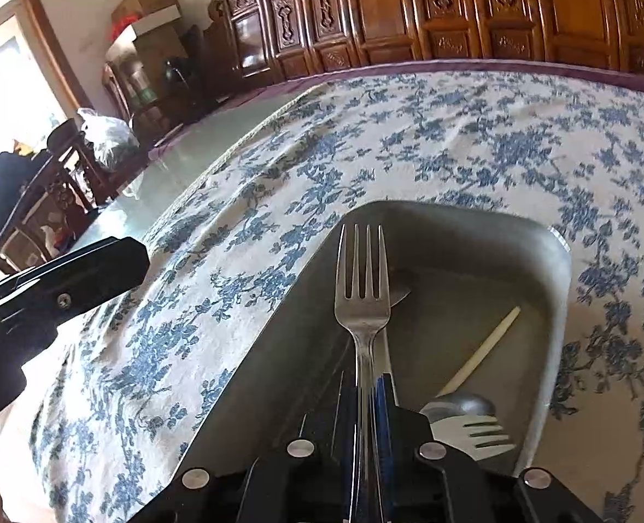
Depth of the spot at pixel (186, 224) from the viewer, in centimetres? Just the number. 38.6
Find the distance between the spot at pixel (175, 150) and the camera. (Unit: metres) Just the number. 0.757
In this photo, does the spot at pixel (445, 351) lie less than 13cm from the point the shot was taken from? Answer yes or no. no
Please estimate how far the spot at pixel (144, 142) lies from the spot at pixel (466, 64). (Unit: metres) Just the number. 1.482
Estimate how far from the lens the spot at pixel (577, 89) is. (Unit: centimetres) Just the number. 34.9
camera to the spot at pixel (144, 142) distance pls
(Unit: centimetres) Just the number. 148.4
